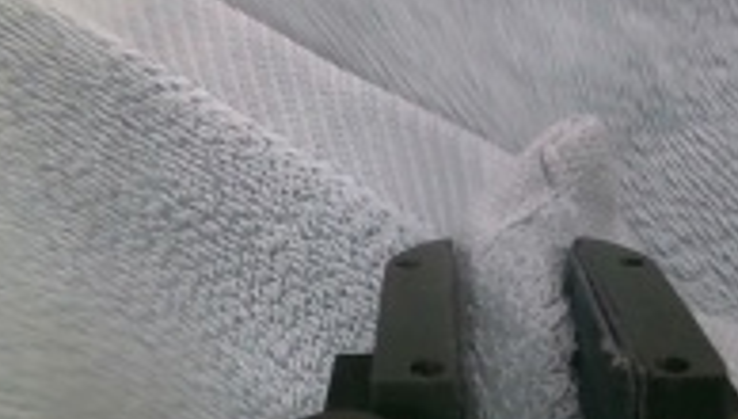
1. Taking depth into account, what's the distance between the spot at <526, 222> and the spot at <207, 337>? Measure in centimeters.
Roughly 5.0 centimeters.
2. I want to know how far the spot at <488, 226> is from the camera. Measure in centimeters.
Roughly 11.4 centimeters from the viewpoint.
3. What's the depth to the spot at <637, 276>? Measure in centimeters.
About 9.1 centimeters from the camera.
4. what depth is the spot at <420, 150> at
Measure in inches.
The spot at <420, 150> sits about 5.1 inches away.
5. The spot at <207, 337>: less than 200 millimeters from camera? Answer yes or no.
Yes.
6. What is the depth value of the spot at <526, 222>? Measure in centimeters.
The depth is 11.2 centimeters.
